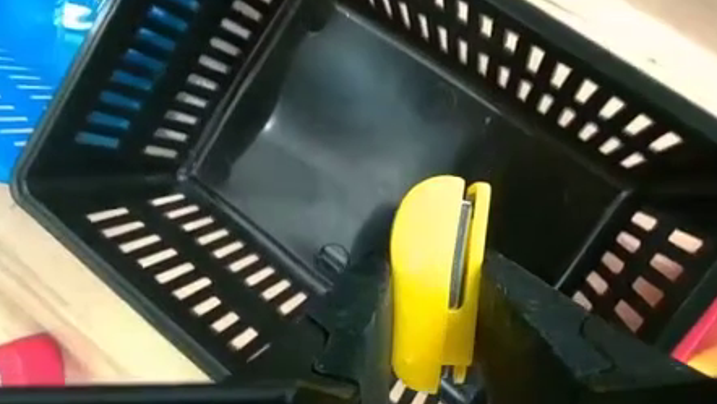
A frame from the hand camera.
The surface at x=331, y=336: less than 4.7in from camera? Reply YES or NO.
YES.
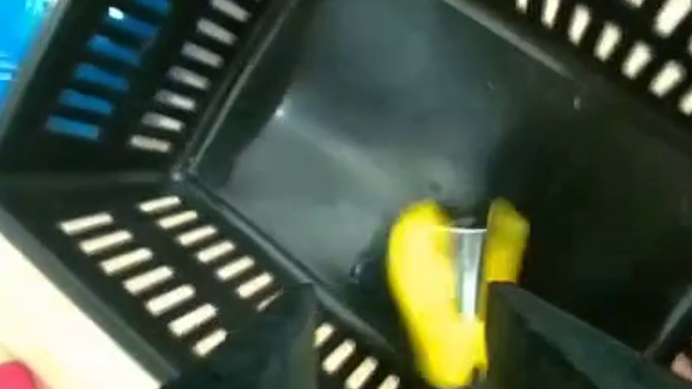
The surface at x=0, y=193: less than 2in from camera? Reply YES or NO.
NO.
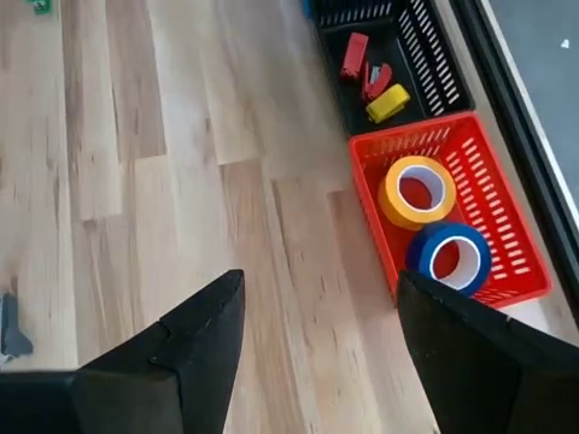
The surface at x=183, y=293: less than 9.9in from camera? Reply YES or NO.
NO.
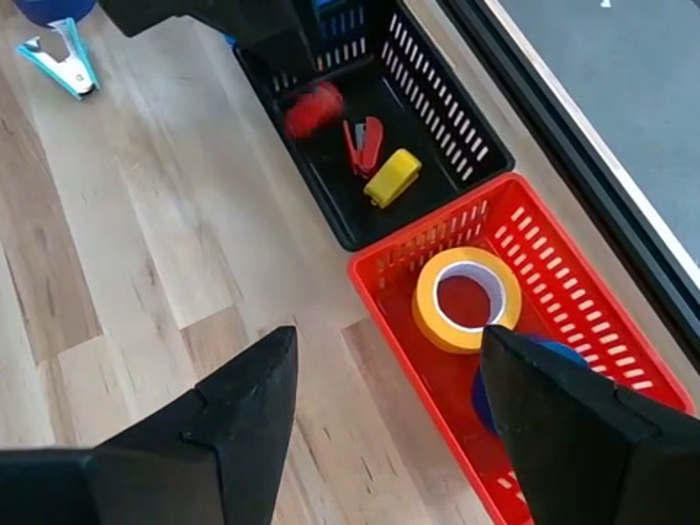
The surface at x=486, y=47: less than 5.5in from camera? Reply YES or NO.
NO.
